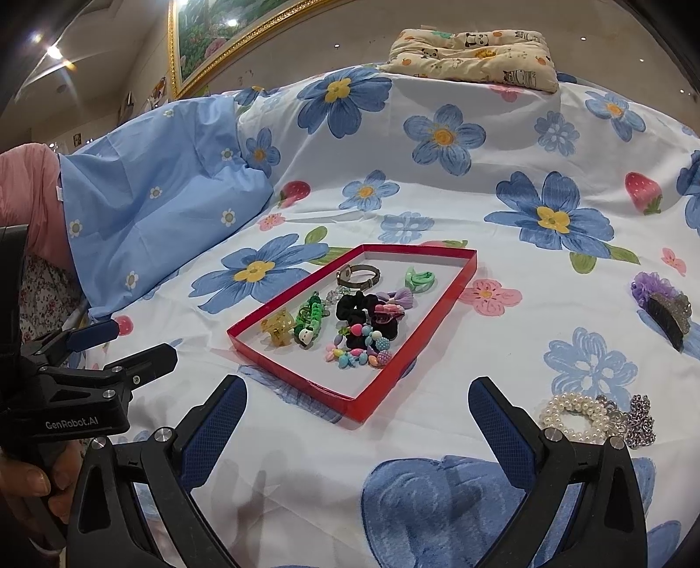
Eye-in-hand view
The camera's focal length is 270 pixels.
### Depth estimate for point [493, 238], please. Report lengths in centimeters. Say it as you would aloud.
Forty centimetres.

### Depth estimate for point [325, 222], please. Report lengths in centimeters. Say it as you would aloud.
Sixty-one centimetres.

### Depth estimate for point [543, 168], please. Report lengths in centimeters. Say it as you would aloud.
Forty-three centimetres.

